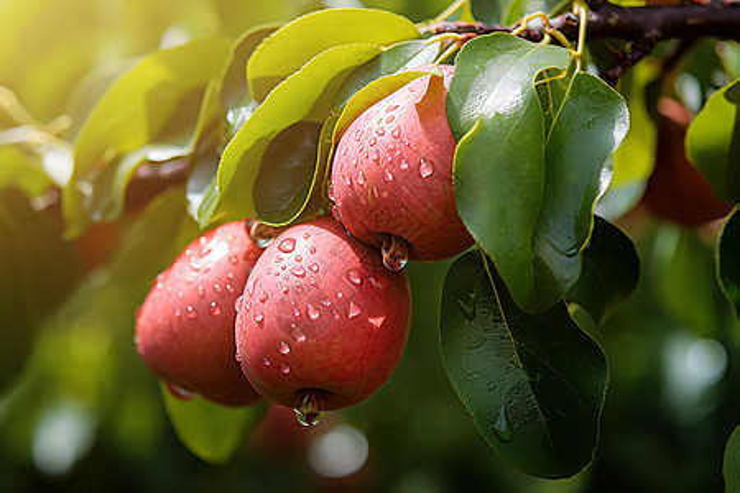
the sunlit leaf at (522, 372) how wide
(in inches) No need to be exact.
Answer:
In reality, the sunlit leaf at (522, 372) is 2 inches wide.
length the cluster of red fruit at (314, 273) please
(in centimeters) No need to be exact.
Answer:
Tip to tip, the cluster of red fruit at (314, 273) measures about 14 centimeters.
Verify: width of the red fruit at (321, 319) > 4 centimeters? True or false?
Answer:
true
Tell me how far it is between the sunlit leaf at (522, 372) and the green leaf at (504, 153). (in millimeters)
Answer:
Between the sunlit leaf at (522, 372) and the green leaf at (504, 153), the distance is 93 millimeters.
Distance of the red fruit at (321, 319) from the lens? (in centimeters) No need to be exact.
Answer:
The depth of the red fruit at (321, 319) is 50 centimeters.
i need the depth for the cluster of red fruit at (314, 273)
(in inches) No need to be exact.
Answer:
The cluster of red fruit at (314, 273) is at a depth of 20 inches.
